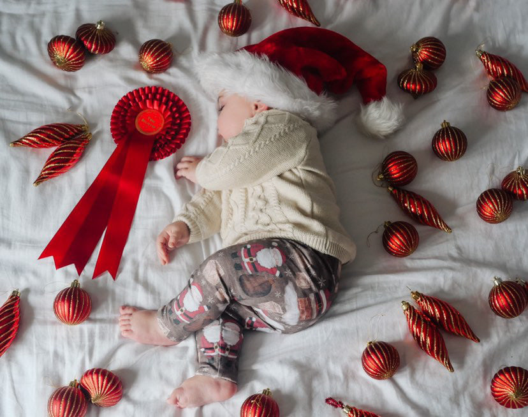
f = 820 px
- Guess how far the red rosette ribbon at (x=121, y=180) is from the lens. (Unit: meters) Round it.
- 1.3 m
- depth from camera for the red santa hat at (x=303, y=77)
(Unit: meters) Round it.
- 1.2 m
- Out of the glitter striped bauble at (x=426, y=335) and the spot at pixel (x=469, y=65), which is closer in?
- the glitter striped bauble at (x=426, y=335)
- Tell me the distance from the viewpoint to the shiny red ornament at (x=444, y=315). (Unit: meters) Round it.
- 1.1 m
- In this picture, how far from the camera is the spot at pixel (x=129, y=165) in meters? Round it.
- 1.3 m
